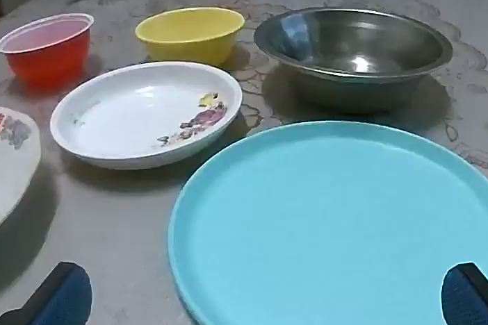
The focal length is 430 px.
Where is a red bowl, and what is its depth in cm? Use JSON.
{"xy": [45, 56], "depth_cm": 38.1}
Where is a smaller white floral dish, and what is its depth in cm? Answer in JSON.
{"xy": [147, 112], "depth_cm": 35.4}
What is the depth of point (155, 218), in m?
0.256
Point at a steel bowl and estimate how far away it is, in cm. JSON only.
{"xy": [352, 56], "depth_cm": 42.8}
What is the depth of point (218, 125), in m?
0.290
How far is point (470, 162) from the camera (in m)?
0.295
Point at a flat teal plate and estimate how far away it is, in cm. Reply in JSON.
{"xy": [344, 251], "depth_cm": 22.9}
